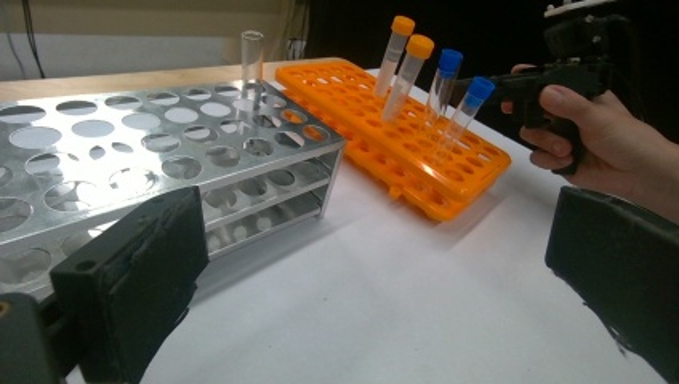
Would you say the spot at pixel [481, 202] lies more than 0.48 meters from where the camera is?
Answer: no
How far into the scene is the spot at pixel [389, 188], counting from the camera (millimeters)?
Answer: It's roughly 340 millimeters from the lens.
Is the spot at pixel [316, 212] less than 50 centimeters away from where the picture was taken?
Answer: yes
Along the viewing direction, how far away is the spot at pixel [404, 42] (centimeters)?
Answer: It's roughly 34.6 centimeters from the lens.
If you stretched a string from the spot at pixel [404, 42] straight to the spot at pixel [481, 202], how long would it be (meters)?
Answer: ~0.182 meters
